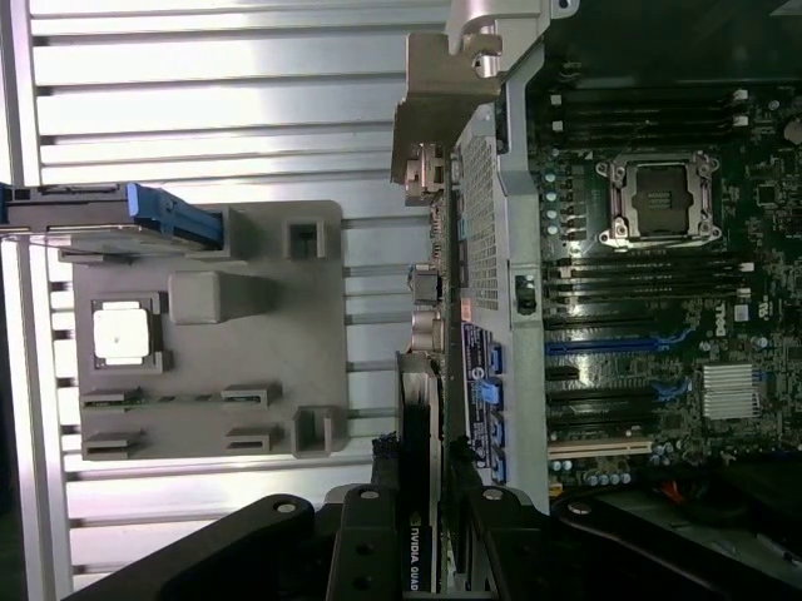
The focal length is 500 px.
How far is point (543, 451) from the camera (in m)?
0.249
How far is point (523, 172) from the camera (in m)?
0.257
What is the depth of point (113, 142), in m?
0.404
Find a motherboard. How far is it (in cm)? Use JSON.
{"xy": [669, 187], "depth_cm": 39.5}
